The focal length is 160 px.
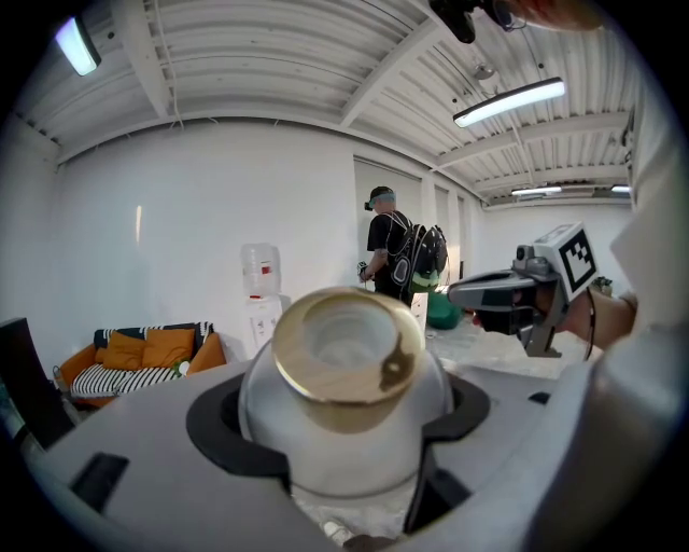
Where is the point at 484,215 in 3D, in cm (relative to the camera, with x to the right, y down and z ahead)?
(419.7, -182.8, 381.8)

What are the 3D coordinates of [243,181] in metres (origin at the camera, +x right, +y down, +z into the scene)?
(-1.016, -0.951, 1.350)

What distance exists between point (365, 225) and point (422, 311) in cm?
137.9

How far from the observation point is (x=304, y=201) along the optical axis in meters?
1.65

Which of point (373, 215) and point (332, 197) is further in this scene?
point (373, 215)

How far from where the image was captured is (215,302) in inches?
52.78

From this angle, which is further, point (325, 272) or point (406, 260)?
point (325, 272)

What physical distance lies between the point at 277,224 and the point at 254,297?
0.76 m

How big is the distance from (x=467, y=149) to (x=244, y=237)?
343.5 cm

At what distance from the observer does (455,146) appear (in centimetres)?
196.4

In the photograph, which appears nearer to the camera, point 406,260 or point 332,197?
point 406,260

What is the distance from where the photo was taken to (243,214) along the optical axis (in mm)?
1394

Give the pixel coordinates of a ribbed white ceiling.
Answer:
(249, 54)

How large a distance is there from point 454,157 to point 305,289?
317.7cm

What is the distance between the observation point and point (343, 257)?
6.360 ft

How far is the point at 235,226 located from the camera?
137.1cm

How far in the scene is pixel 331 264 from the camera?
6.132ft

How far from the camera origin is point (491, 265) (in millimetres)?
3898
